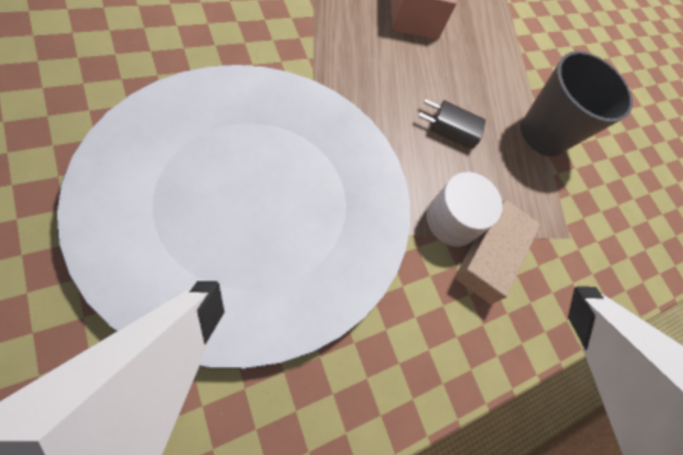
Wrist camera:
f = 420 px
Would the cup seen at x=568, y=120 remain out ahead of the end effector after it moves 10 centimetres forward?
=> Yes
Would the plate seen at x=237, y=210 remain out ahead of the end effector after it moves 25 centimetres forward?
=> No
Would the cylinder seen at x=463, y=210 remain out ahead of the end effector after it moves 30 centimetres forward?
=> No
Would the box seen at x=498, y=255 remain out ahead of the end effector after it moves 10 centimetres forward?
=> Yes
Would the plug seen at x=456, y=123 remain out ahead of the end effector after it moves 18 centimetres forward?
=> Yes
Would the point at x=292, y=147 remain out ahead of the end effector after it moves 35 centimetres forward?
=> No
